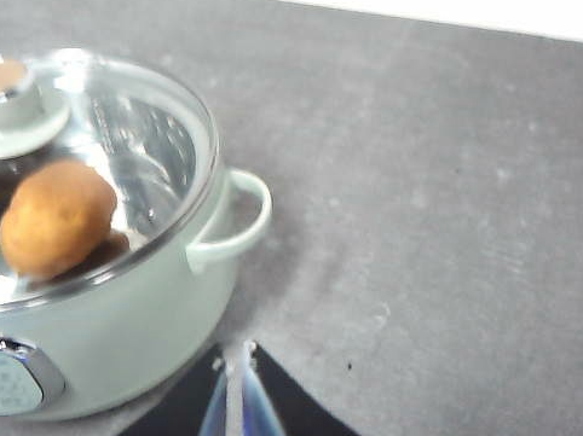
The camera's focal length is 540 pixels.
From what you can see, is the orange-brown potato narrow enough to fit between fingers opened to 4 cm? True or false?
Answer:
false
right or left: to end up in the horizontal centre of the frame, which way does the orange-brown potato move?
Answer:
right
